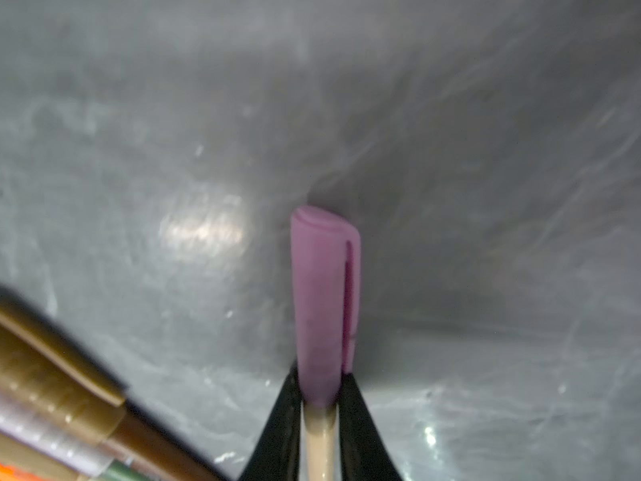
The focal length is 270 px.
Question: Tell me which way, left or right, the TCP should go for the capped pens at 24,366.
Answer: Left

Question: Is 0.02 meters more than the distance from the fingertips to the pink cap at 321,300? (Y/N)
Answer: N

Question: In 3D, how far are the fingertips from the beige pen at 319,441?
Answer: Roughly 1.8 centimeters

